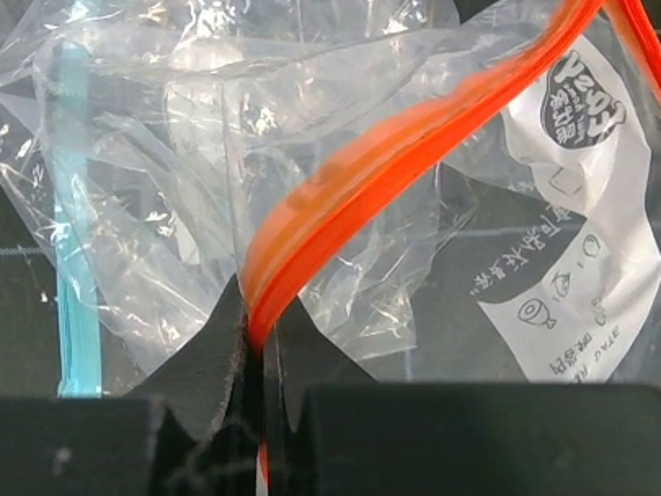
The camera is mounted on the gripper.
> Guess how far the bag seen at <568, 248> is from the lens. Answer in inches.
13.5 in
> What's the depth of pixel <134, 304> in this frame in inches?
11.1 in
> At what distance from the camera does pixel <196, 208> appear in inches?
11.1 in
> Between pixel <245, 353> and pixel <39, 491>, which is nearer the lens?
pixel <39, 491>
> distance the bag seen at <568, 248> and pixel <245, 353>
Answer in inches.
10.7 in
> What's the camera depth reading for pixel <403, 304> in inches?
12.7 in
